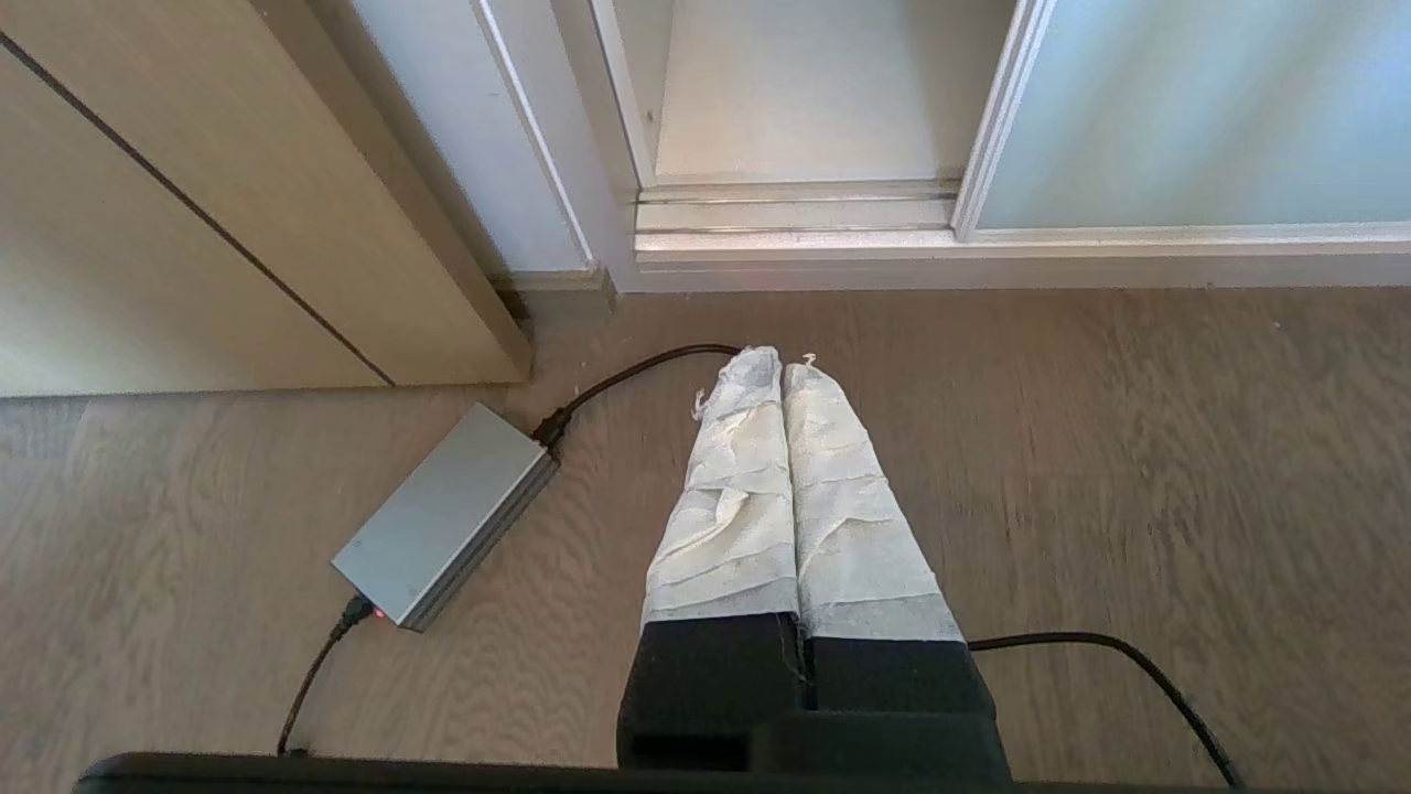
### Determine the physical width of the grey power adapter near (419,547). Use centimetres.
Approximately 10.7 centimetres

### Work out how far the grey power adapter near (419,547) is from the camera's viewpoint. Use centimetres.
Approximately 67.7 centimetres

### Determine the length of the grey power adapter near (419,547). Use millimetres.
Approximately 204 millimetres

